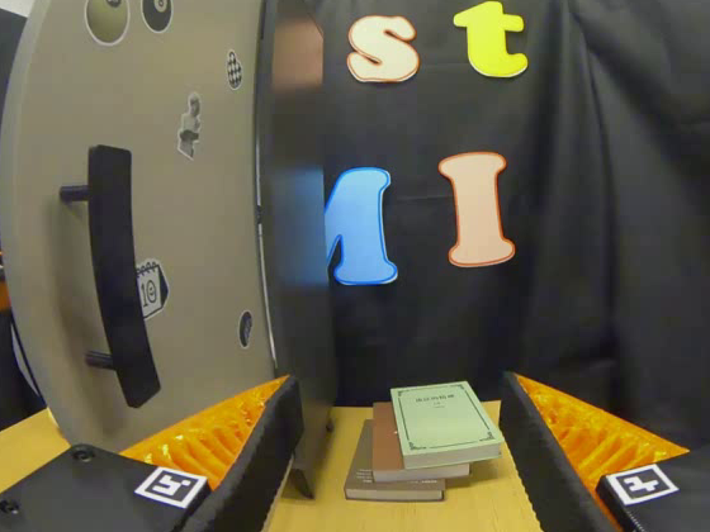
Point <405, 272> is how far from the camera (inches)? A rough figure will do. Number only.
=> 12
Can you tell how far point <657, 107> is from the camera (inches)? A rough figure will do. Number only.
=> 8
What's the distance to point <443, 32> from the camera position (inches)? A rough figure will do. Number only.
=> 10
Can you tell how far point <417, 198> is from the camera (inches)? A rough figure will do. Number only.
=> 11
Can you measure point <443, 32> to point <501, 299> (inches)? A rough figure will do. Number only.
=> 10
